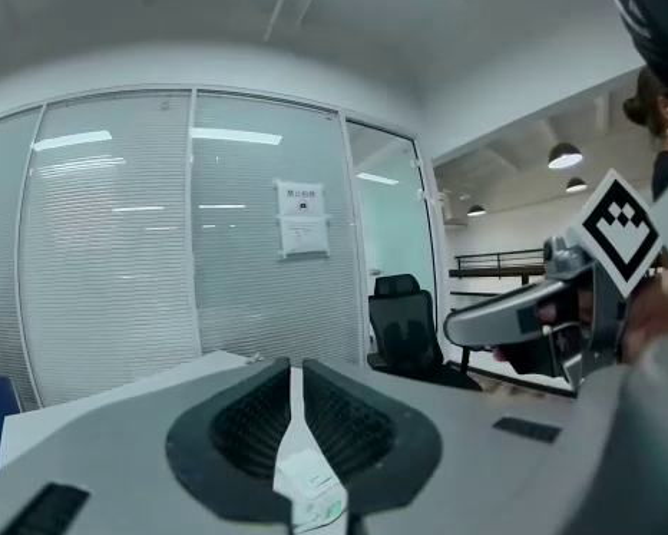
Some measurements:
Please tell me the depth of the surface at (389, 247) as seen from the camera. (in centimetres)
176.2 centimetres.
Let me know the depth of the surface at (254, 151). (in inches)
45.6 inches.
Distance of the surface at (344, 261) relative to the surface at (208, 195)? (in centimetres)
95.5 centimetres.
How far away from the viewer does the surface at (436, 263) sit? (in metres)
2.005 metres.
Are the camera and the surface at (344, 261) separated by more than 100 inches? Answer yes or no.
No.
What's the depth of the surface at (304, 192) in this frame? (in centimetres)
132.3 centimetres.
